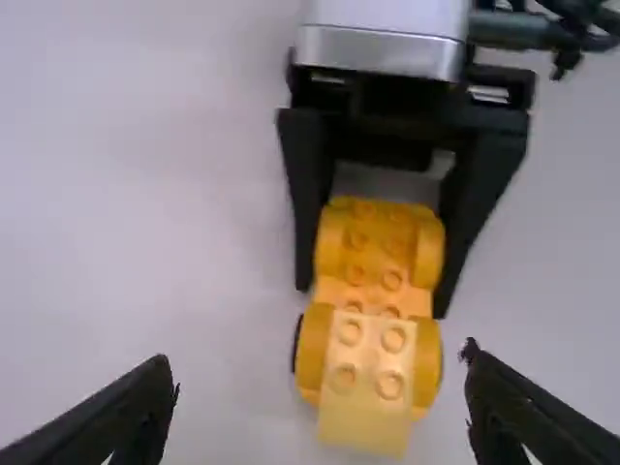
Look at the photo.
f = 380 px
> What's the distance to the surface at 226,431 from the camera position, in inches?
Roughly 7 inches.
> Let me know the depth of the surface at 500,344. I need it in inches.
Around 7 inches.
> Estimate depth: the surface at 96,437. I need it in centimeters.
Roughly 6 centimeters from the viewpoint.
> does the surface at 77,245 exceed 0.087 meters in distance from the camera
yes
